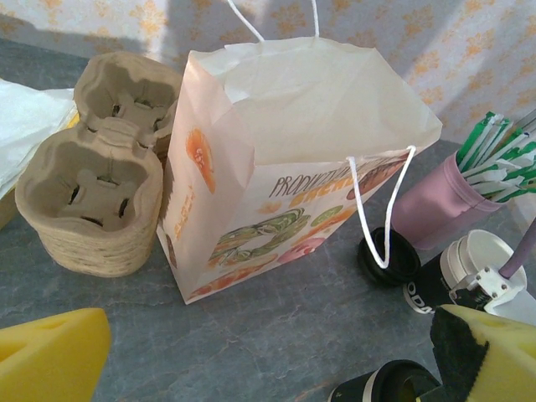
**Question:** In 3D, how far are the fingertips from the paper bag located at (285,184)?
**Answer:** Close to 13.1 cm.

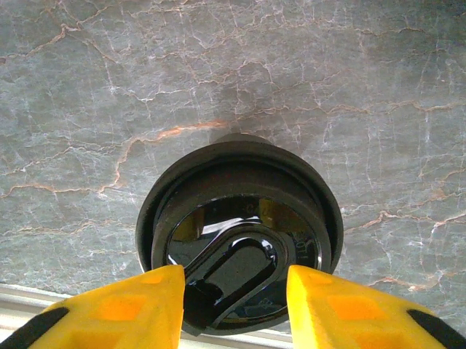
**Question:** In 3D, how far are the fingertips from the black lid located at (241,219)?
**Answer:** Close to 2.2 cm.

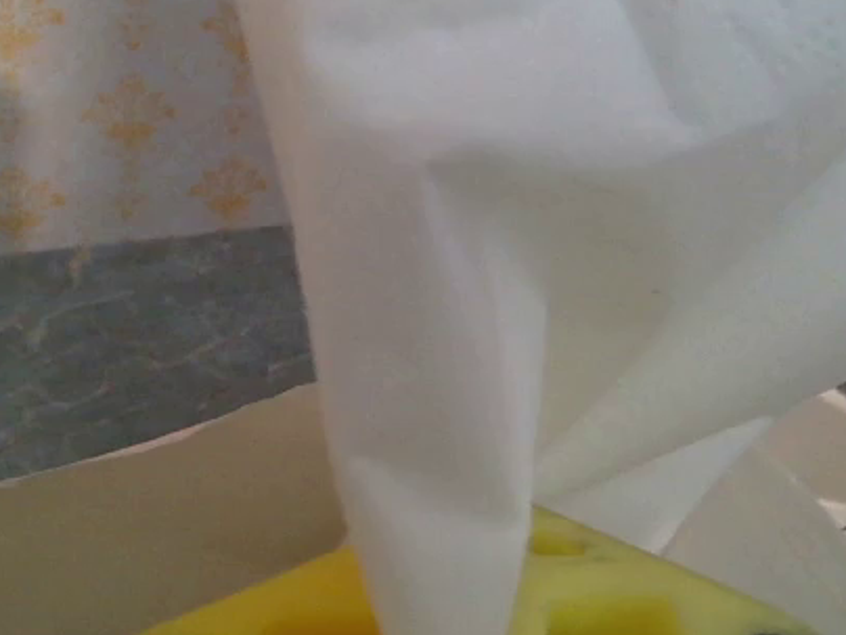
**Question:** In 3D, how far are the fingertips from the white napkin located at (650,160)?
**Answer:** Close to 5.2 cm.

